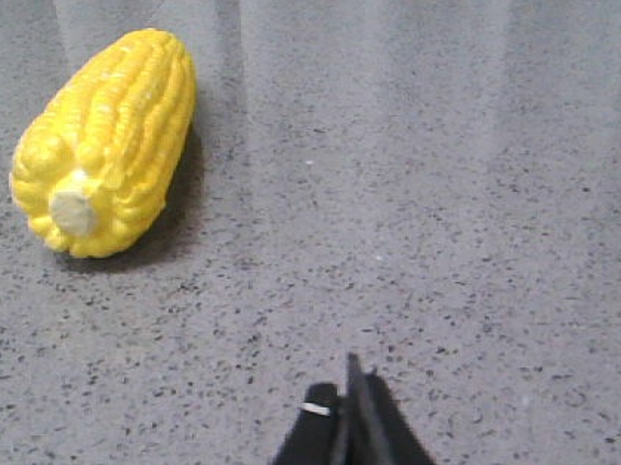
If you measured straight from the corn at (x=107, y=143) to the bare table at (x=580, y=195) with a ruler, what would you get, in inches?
~7.3in
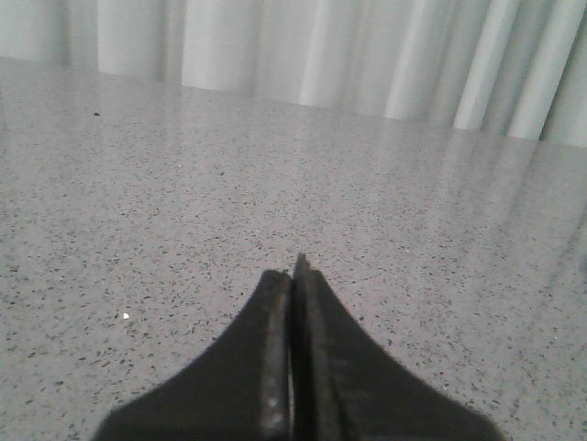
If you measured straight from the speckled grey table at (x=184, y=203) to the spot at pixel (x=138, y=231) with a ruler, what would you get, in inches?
~2.0in
